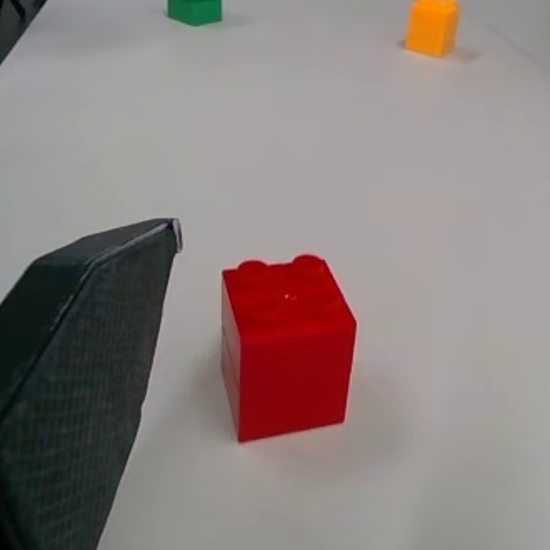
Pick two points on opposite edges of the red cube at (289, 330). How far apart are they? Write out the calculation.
Real span ≈ 5.0 cm
Opposite edges: (287, 262), (292, 432)
Apparent span = √((292 − 287)² + (432 − 262)²) = 170 px
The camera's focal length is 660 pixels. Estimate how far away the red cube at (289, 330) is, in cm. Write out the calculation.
Depth = focal length × real span / apparent span = 660 × 5.0 / 170 = 19.4 cm
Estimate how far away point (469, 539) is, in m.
0.168
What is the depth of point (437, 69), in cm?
51.8
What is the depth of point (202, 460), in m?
0.181
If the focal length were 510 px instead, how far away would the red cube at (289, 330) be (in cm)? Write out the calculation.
Depth = focal length × real span / apparent span = 510 × 5.0 / 170 = 15.0 cm
